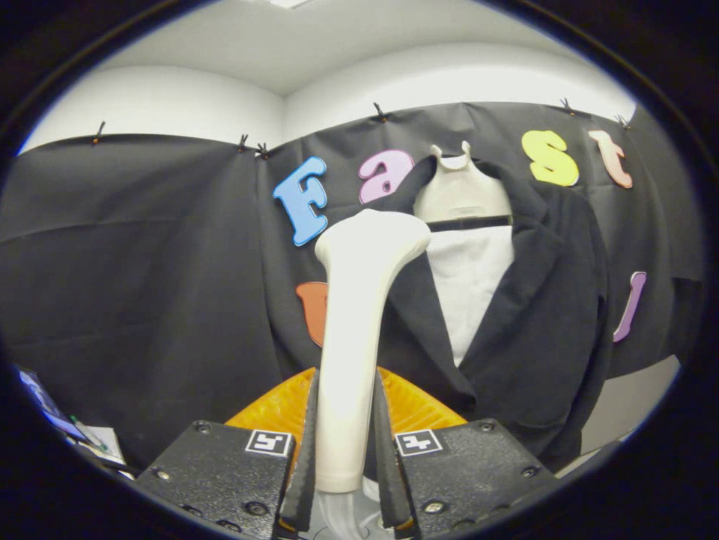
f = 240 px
Can you see a black jacket? yes
Point to a white mannequin form, then give the depth in centimeters. <463, 199>, 28 centimetres
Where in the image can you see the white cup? white cup not found
